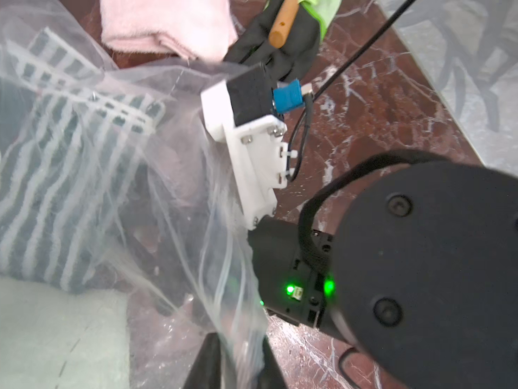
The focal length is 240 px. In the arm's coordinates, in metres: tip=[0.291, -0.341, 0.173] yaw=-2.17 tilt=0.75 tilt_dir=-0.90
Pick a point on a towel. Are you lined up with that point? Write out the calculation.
Towel: at (186, 28)
Where the gripper would land if lowered straight down: (236, 343)
Error right in the image ≈ -0.023 m
Error up in the image ≈ 0.282 m
Image right, in the arm's axes = (cos(yaw), sin(yaw)) = (cos(-2.17), sin(-2.17)) = (-0.564, -0.826)
Image up, in the arm's axes = (-sin(yaw), cos(yaw)) = (0.826, -0.564)
Move = error right * image right + error up * image up = -0.023 * (-0.564, -0.826) + 0.282 * (0.826, -0.564) = (0.246, -0.140) m
Goal = tip + move = (0.291, -0.341) + (0.246, -0.140) = (0.537, -0.481) m
Distance to move = sqrt(0.246^2 + (-0.140)^2) = 0.283 m
Lined up (within 0.02 m)? 0.283 >= 0.02, so no
